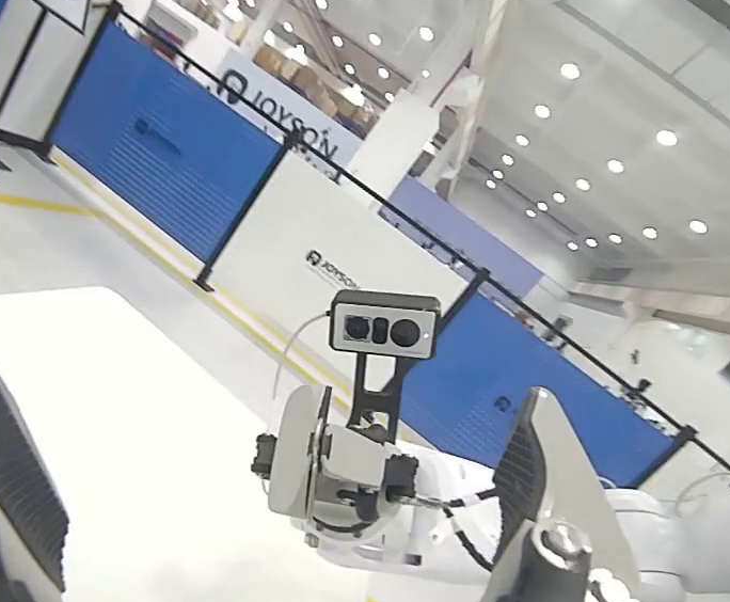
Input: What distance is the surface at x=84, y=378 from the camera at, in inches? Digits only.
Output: 22
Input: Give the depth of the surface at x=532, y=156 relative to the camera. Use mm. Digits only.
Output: 6191
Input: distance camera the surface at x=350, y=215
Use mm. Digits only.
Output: 3203
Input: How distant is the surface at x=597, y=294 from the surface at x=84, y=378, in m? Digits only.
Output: 6.35
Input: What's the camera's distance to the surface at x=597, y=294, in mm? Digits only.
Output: 6200
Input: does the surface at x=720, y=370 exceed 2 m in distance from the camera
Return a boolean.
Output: true
